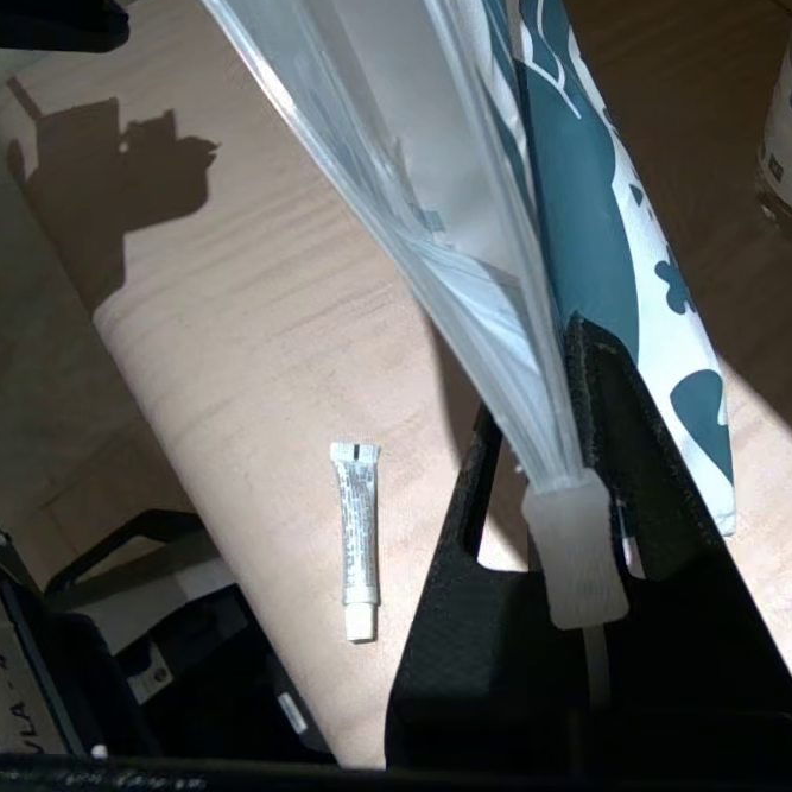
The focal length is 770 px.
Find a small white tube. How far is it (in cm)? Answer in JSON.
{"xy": [355, 536], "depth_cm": 28.8}
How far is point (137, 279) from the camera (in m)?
0.357
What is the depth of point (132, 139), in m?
0.391
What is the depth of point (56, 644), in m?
0.440
